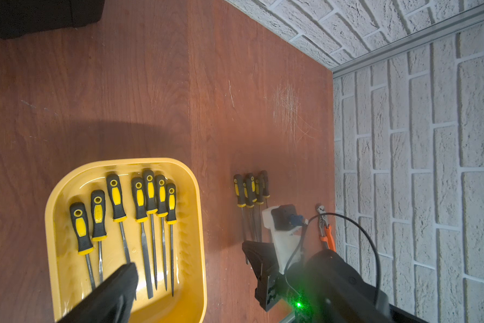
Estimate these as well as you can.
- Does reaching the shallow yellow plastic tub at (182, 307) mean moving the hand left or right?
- Easy: left.
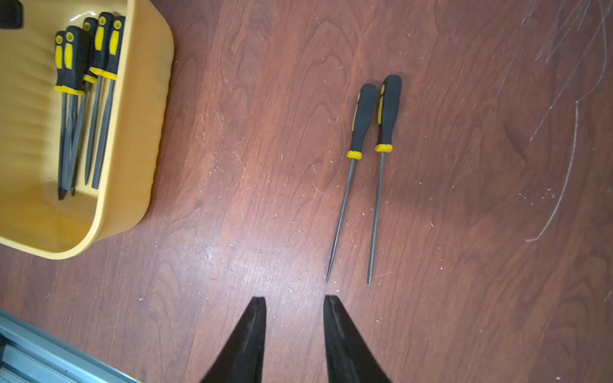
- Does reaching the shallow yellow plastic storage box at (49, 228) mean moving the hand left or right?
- Easy: left.
